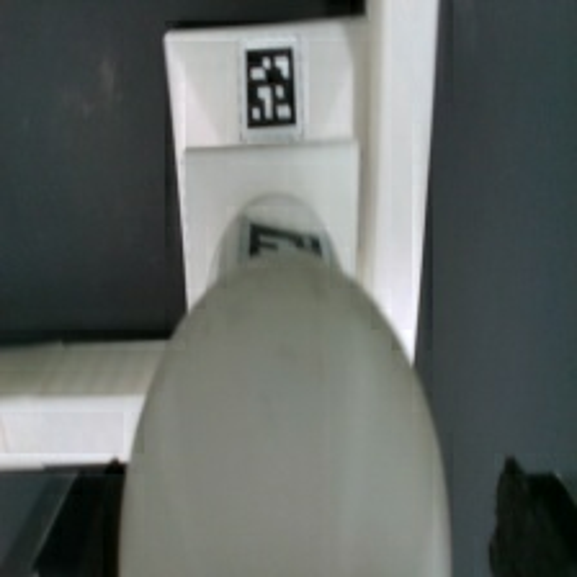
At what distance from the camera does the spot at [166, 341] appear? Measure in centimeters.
~21.8 centimeters.

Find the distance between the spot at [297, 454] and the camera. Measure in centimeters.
~7.2 centimeters.

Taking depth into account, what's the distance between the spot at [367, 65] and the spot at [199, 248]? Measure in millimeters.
~89 millimeters.

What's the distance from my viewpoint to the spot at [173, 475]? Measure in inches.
~2.9 inches.

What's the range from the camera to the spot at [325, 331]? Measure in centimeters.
~7.6 centimeters.

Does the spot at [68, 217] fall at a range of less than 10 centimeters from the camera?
No.

